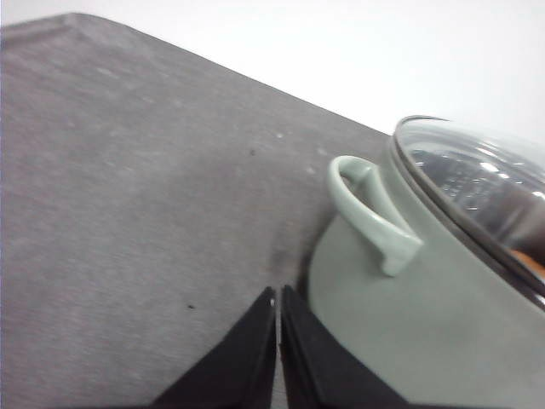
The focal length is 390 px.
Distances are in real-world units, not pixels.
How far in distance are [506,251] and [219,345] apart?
0.130 meters

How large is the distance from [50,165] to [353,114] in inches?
21.34

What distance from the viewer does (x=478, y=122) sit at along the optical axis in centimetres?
72.0

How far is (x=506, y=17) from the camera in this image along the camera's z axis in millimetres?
621

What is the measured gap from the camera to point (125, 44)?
1.967 feet

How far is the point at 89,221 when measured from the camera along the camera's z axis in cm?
28.3

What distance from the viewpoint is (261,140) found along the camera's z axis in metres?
0.509

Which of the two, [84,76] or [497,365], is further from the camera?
[84,76]

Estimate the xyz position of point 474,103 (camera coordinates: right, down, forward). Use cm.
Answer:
(34.4, -18.1, 70.1)

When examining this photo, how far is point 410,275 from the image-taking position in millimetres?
184

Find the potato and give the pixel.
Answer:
(530, 260)

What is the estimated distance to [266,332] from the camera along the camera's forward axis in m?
0.078

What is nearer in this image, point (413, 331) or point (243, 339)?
point (243, 339)

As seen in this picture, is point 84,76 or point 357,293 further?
point 84,76

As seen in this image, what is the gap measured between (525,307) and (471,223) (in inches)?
1.47

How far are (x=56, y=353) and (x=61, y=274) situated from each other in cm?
5.4

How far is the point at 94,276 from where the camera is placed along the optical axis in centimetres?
24.8

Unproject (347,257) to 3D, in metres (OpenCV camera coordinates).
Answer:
(0.038, 0.032, 0.227)
